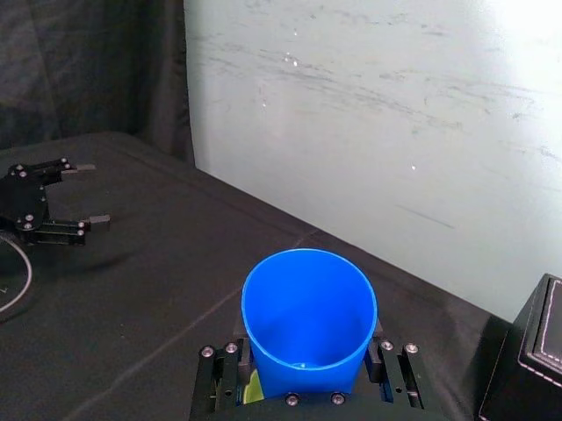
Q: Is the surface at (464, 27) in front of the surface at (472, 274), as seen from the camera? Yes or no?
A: yes
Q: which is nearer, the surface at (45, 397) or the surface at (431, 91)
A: the surface at (45, 397)
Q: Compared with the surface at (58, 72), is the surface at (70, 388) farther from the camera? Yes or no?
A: no
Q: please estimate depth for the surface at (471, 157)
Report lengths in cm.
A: about 59.4 centimetres
